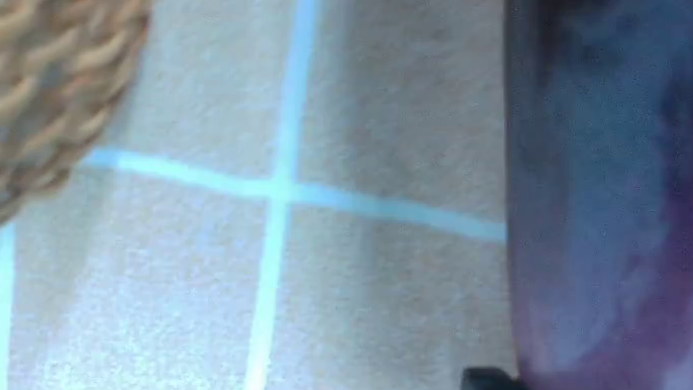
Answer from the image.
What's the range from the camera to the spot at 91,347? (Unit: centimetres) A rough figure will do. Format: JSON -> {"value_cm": 13}
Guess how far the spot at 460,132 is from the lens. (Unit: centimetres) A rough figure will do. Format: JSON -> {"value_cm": 11}
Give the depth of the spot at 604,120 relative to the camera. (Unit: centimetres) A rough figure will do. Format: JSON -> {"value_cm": 8}
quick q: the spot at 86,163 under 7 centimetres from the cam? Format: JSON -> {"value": false}
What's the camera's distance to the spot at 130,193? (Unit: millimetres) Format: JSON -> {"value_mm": 120}
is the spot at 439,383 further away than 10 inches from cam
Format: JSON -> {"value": false}
